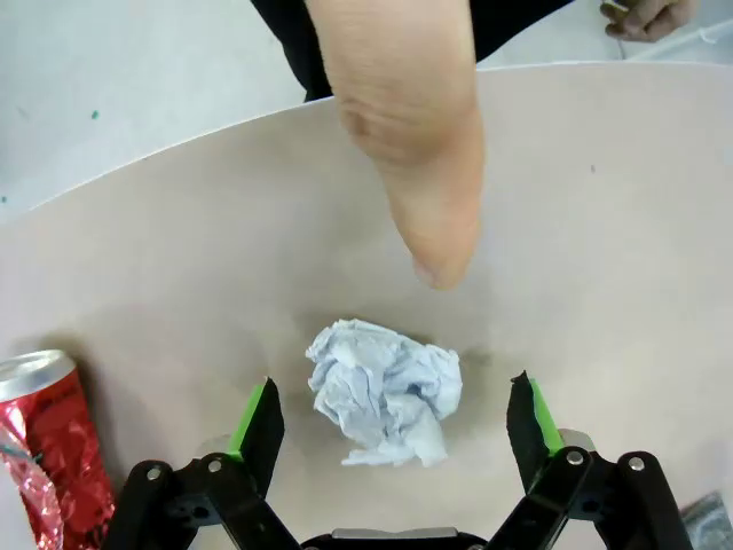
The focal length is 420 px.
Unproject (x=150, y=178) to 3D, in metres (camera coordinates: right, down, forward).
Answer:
(-0.082, -0.039, 0.138)

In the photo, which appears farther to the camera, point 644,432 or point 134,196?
point 644,432

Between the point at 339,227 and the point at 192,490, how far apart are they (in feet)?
0.32

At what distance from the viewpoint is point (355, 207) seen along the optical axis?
147mm

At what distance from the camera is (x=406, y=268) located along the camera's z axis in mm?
152

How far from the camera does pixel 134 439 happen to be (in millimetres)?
153

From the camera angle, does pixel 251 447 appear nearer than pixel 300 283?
Yes

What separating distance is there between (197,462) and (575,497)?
9.3cm

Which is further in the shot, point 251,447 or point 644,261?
point 644,261

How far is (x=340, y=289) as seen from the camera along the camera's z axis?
5.94 inches

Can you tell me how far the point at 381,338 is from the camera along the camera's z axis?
0.469ft

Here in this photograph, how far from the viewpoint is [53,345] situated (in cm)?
14.3

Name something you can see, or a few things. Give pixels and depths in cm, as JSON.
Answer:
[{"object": "bench", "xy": [607, 229], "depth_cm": 15.7}, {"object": "paper ball", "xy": [385, 391], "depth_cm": 13.7}]

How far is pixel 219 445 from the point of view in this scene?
106 millimetres

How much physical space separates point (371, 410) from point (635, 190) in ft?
0.48

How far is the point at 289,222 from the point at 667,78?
191mm

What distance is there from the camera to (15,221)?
133 mm

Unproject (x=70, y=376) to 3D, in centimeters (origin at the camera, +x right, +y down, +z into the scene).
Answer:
(-11.6, 3.7, 12.9)
